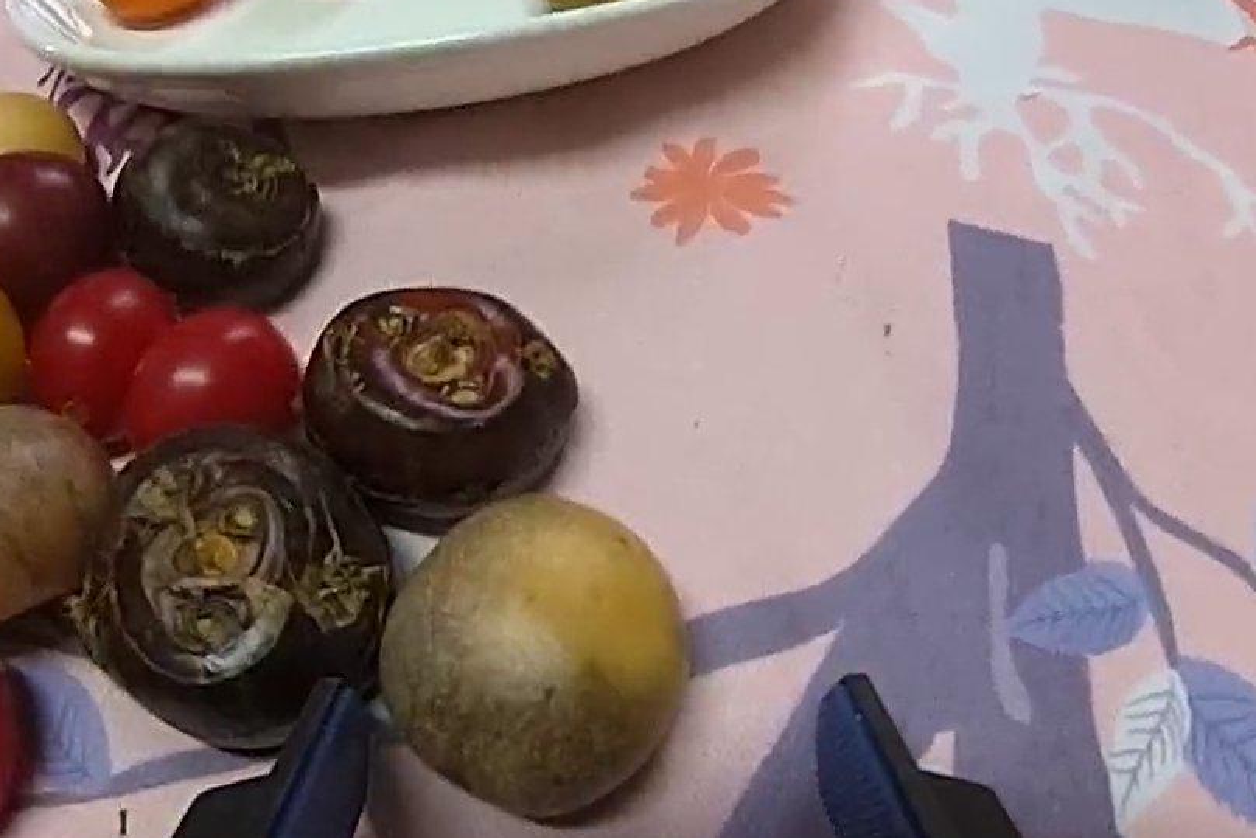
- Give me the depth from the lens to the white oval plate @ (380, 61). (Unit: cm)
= 16.9
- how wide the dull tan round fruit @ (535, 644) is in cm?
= 3.7
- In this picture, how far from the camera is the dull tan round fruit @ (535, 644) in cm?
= 11.1
